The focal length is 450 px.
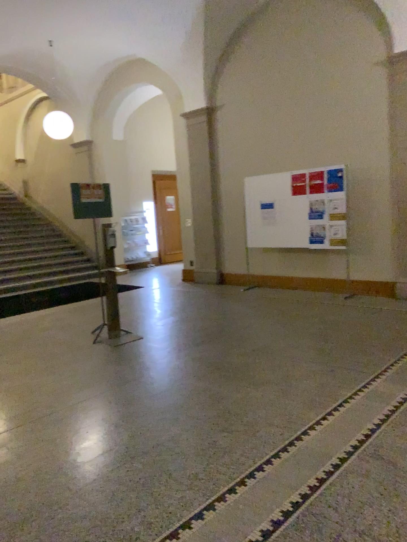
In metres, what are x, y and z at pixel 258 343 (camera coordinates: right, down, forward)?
(0.58, 0.80, 4.66)

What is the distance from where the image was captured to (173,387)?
3635mm

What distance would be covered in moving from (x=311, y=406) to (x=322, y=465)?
72cm

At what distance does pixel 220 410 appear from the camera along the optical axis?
10.3ft

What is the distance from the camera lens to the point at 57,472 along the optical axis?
2.52 m

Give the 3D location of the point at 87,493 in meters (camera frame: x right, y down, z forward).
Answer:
(-0.59, 1.16, 2.30)

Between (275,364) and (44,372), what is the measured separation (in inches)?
83.3

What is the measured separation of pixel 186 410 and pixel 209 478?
850mm

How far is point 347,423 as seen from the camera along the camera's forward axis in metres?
2.79

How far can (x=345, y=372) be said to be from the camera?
3.66 meters

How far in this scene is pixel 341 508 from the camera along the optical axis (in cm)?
207

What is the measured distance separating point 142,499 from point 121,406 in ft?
3.77

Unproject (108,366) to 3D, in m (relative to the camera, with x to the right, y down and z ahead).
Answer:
(-0.89, 0.95, 4.24)

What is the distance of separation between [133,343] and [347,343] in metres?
2.22

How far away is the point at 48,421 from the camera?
3.16 metres

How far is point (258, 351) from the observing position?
4.39 meters

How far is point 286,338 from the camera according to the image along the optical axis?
4.73 meters
